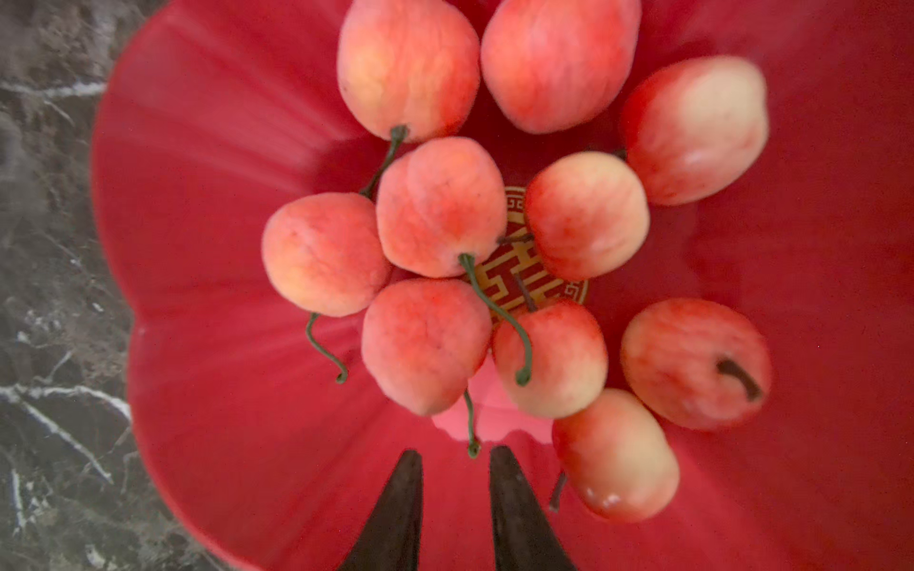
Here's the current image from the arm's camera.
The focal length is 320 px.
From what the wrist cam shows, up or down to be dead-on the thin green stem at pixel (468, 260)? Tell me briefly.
Up, as the camera sees it.
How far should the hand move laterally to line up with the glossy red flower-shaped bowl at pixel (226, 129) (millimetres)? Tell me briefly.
Maybe 79 mm to the left.
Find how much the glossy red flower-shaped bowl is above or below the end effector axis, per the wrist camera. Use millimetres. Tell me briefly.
Just 83 mm up.
